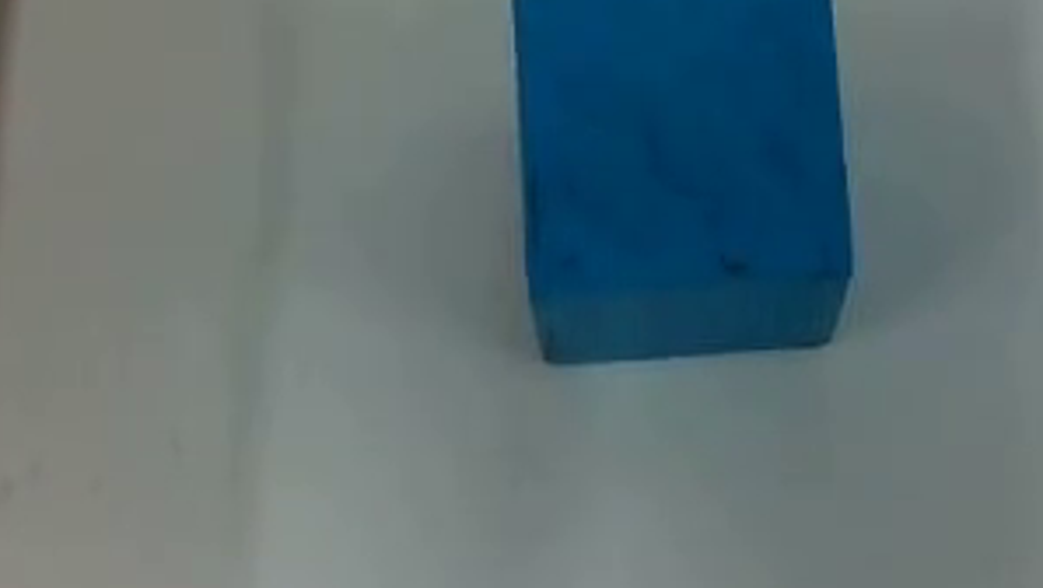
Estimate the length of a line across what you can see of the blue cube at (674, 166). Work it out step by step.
Real size ≈ 4.9 cm
Edges: (521, 177), (846, 154)
Size in pixels = √((846 − 521)² + (177 − 154)²) = 326 px
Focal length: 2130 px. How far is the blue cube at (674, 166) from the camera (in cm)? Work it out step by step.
Distance = focal length × real size / size in pixels = 2130 × 4.9 / 326 = 32.0 cm
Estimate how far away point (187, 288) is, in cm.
37.2
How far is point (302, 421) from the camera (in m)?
0.365
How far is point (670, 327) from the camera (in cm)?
34.6
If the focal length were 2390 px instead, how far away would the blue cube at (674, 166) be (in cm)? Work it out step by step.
Distance = focal length × real size / size in pixels = 2390 × 4.9 / 326 = 35.9 cm
